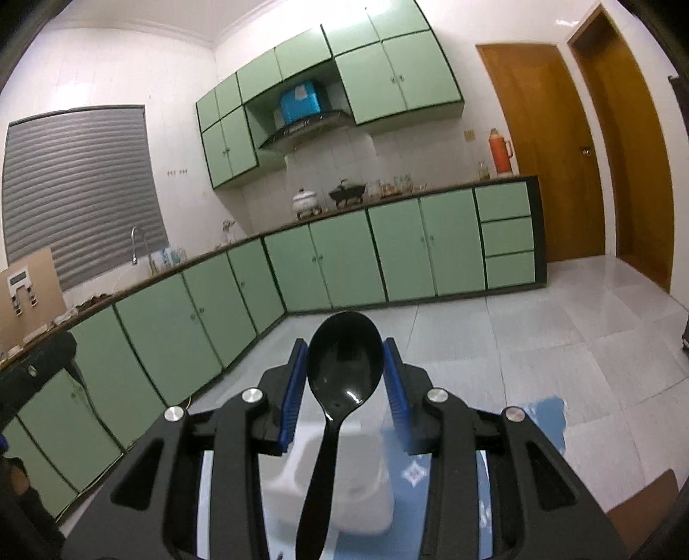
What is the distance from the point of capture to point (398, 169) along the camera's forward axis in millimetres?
2050

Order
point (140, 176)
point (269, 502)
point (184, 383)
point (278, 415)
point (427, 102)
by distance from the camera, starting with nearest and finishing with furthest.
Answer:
point (278, 415) → point (269, 502) → point (184, 383) → point (427, 102) → point (140, 176)

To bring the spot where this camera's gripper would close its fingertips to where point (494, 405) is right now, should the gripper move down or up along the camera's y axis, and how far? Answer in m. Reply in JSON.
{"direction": "down", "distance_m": 0.442}

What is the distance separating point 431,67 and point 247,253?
1945 millimetres

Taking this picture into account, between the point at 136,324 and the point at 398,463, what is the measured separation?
4.688 feet

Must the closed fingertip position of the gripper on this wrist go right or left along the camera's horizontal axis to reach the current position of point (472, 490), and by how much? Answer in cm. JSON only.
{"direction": "right", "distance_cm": 2.8}

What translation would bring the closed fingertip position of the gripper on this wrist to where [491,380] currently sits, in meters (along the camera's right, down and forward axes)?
(0.624, 0.386, 0.822)

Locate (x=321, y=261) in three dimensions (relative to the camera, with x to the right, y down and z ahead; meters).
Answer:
(-0.185, -0.154, 2.015)

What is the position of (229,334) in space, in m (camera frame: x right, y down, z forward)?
(-0.791, 0.362, 1.656)

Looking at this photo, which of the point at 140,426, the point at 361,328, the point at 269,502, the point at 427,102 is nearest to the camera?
the point at 361,328

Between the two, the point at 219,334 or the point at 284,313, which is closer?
the point at 219,334

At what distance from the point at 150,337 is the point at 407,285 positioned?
5.525ft

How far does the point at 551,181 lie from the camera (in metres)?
1.585

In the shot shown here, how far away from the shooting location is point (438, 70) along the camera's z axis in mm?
1266

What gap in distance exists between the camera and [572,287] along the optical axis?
4.341ft

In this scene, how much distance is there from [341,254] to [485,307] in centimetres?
107.9

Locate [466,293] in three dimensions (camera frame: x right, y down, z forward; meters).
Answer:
(0.838, 0.078, 1.692)

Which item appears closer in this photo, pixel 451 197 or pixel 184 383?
pixel 184 383

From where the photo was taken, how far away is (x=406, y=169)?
2022 millimetres

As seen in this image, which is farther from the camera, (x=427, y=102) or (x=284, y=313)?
(x=284, y=313)

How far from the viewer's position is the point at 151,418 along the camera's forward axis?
1.018 metres

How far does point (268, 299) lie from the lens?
213.2 cm

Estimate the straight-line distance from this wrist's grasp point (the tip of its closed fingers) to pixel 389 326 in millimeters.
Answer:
1601

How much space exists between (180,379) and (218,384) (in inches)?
10.80

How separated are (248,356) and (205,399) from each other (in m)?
0.506

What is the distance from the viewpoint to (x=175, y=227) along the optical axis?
1879 millimetres

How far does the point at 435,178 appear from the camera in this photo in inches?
77.49
